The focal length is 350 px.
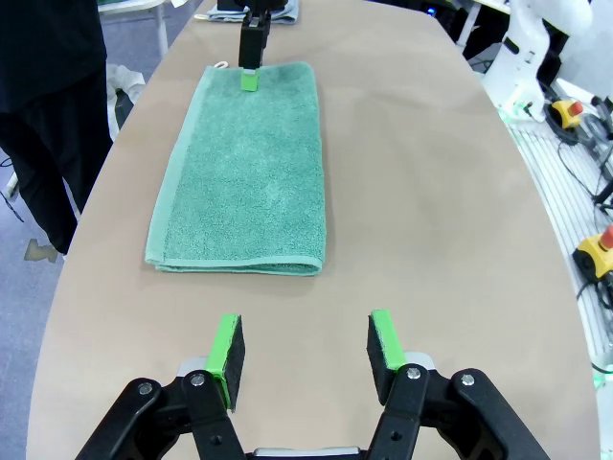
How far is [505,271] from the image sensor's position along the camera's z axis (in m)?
0.352

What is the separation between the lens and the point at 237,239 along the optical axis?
337 mm

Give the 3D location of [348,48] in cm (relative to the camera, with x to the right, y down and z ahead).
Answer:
(8.0, -34.9, 57.9)

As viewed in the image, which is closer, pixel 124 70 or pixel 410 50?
pixel 410 50

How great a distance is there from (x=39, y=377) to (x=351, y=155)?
42.3 cm

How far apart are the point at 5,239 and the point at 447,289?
181.7cm

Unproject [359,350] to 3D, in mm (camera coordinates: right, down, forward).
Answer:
(48, 100, 291)

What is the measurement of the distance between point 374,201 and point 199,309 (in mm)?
218

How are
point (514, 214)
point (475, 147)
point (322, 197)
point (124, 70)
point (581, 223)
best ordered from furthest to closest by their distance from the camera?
1. point (124, 70)
2. point (581, 223)
3. point (475, 147)
4. point (514, 214)
5. point (322, 197)

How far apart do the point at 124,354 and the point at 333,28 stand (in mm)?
678

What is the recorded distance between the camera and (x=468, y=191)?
1.356 feet

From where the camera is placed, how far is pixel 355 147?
430mm

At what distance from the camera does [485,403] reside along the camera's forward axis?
0.083m

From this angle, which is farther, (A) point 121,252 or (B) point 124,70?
(B) point 124,70

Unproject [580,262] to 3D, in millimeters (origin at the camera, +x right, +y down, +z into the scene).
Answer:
(542, 51, 529)

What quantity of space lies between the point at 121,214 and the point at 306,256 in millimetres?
207

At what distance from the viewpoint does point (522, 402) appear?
0.888 ft

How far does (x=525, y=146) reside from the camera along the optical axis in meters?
0.721

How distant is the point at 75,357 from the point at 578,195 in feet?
3.244

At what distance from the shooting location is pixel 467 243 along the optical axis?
1.205ft

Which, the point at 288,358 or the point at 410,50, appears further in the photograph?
the point at 410,50

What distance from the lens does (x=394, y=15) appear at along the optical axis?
71.8 cm

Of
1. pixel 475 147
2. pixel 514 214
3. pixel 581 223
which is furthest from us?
pixel 581 223
